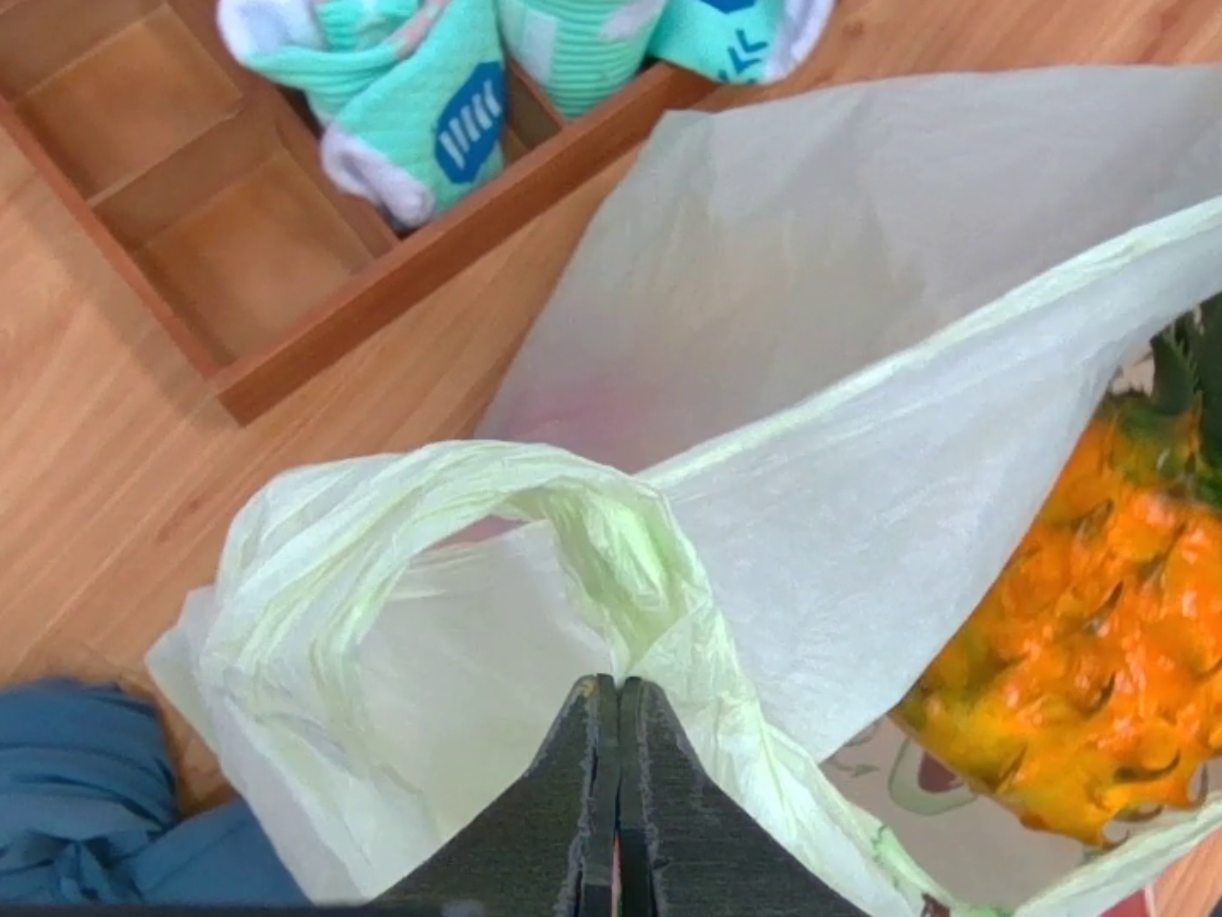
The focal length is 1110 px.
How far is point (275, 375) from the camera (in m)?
0.431
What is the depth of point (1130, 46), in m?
0.532
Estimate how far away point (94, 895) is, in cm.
37.4
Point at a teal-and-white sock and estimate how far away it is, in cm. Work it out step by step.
Location: (590, 57)
Edge pixels: (501, 33), (653, 33)
Size in the image = 653 - 501 = 152 px
Actual size ≈ 5.8 cm
Distance = focal length × actual size / size in the image = 1110 × 5.8 / 152 = 42.4 cm
